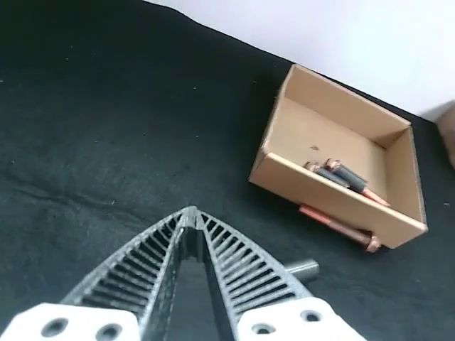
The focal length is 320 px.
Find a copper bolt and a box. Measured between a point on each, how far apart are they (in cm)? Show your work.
Copper bolt: at (370, 241), depth ~ 25.1 cm
Box: at (321, 121), depth ~ 34.8 cm
Difference in the image plane ~ 10.7 cm
Depth difference = 34.8 - 25.1 = 9.7 cm
Total distance = sqrt(difference in the image plane**2 + depth difference**2) = sqrt(10.7**2 + 9.7**2) = 14.4 cm
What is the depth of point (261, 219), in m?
0.234
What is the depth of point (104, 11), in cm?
33.5
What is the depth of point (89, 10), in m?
0.328
